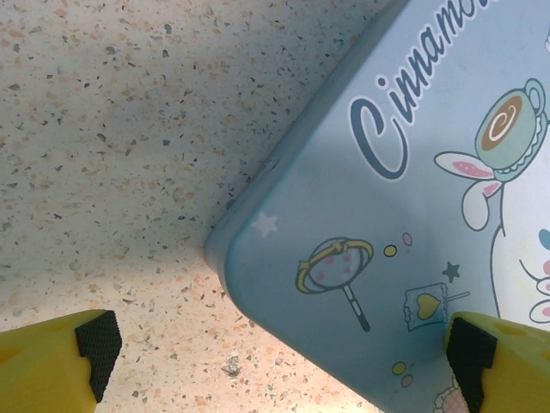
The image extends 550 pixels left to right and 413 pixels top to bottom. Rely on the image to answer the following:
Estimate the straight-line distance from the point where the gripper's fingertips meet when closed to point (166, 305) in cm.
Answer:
6.7

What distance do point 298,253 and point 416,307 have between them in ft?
0.12

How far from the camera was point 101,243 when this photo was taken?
135mm

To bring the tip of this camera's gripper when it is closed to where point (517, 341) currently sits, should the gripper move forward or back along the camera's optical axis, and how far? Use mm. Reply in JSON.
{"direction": "back", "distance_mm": 22}

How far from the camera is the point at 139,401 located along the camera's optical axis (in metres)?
0.14

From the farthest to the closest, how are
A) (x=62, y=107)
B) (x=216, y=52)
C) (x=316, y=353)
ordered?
(x=216, y=52), (x=62, y=107), (x=316, y=353)

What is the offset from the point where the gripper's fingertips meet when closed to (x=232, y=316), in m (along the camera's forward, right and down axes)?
(0.055, -0.020, 0.015)

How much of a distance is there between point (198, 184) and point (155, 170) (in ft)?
0.06

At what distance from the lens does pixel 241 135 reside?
15.6cm

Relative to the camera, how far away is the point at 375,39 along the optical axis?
9.2 cm

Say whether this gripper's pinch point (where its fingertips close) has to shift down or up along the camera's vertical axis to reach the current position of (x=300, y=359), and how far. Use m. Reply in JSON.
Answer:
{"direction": "down", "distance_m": 0.037}

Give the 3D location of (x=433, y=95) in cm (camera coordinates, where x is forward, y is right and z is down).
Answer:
(9.5, 4.5, -3.2)

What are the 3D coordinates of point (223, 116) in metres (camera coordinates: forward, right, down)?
(0.154, -0.024, -0.041)

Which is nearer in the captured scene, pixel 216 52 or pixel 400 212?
pixel 400 212

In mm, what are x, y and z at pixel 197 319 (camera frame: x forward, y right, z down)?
(144, -33, 49)

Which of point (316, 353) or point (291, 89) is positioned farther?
point (291, 89)

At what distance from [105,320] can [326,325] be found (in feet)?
0.19

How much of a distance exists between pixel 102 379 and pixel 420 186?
0.327 feet

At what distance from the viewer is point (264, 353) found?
15.1 cm

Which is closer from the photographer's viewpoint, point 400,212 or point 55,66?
point 400,212

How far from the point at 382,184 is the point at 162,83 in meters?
0.11

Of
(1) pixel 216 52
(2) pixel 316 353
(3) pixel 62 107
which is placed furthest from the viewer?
(1) pixel 216 52

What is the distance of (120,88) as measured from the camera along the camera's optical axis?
14.2 centimetres

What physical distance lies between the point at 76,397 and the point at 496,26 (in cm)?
15.6

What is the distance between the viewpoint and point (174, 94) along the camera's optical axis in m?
0.15

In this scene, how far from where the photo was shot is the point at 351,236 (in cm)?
8.5

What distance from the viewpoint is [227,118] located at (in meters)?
0.15
